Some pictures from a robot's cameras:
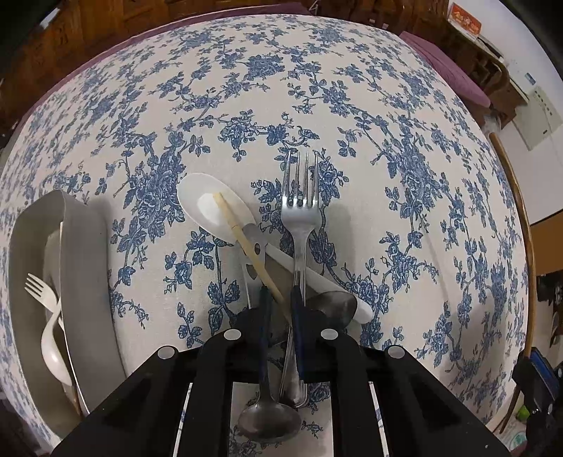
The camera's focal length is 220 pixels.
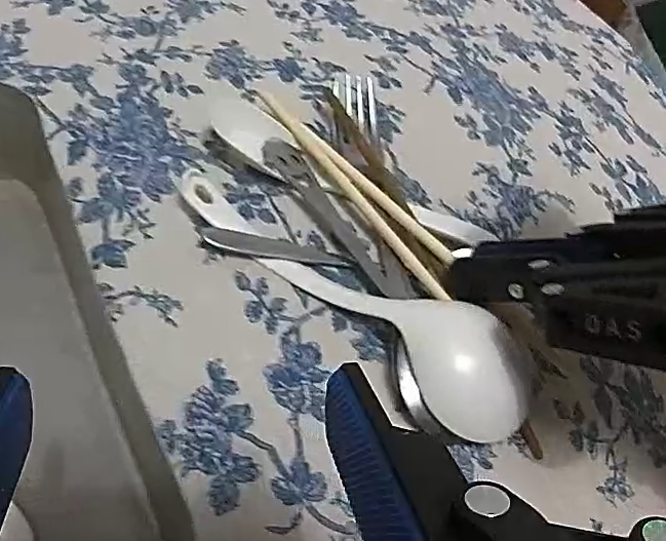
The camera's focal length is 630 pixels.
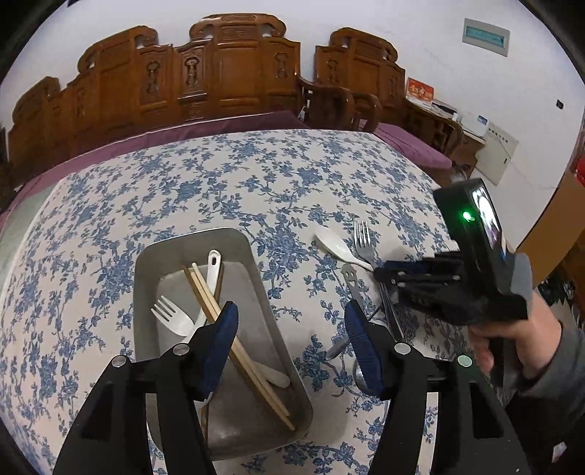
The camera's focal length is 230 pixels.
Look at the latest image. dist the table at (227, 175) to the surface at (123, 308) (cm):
29.6
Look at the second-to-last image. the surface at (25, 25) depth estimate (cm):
32.8
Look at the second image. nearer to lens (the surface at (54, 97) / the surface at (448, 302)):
surface at (448, 302)
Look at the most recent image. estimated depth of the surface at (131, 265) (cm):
24.4
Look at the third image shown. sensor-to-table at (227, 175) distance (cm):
39.9
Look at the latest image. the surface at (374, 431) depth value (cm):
14.9
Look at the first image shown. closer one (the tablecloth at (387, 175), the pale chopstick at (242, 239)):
pale chopstick
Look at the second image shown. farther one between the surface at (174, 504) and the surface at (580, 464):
surface at (580, 464)
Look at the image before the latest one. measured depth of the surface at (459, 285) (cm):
26.2
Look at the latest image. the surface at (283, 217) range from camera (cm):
32.9
